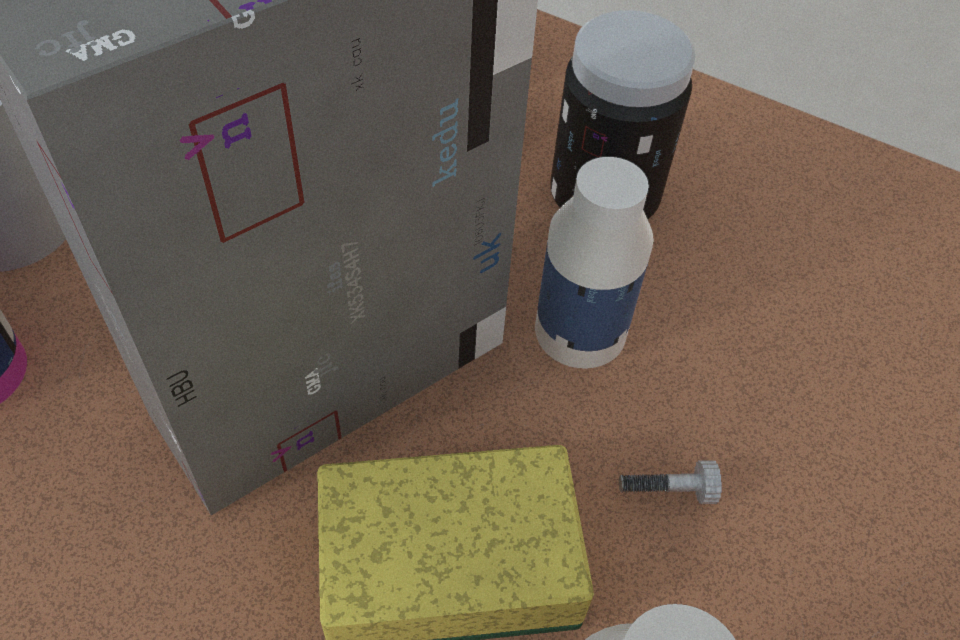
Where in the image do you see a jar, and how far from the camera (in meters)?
(623, 99), 0.447 meters

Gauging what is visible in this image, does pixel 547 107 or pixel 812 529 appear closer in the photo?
pixel 812 529

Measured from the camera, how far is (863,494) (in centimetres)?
43.6

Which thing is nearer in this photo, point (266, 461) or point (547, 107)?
point (266, 461)

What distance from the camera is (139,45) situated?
239 millimetres

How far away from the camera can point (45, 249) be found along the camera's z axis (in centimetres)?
49.5

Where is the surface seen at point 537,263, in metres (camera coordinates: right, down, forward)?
(0.031, -0.030, 0.508)

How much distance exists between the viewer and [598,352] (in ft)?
1.51

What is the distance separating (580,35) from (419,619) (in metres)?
0.28

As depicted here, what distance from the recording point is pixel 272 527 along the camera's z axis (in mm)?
415

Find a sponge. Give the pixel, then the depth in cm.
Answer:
(451, 547), 37.4 cm

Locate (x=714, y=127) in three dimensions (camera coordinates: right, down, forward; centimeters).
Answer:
(14.2, -11.6, 57.7)

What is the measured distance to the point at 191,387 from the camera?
0.34m

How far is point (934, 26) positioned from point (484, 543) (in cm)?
210.3

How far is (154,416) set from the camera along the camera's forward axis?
0.41m

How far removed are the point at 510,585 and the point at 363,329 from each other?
0.12 m

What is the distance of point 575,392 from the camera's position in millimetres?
462

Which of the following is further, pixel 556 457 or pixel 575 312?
pixel 575 312

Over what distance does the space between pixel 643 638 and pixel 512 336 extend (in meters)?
0.26
